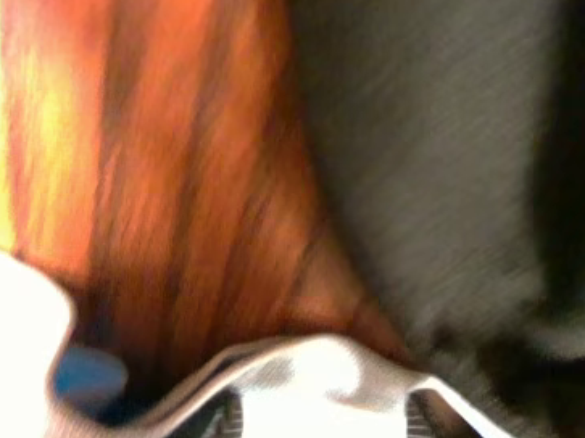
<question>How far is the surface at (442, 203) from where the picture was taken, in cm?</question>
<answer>7.0</answer>
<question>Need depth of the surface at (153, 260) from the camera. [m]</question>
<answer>0.079</answer>
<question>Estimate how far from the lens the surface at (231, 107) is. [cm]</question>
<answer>6.7</answer>
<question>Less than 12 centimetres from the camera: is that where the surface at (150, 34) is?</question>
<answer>Yes</answer>
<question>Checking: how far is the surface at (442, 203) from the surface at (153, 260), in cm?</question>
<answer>4.3</answer>
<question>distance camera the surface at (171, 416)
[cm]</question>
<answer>9.2</answer>
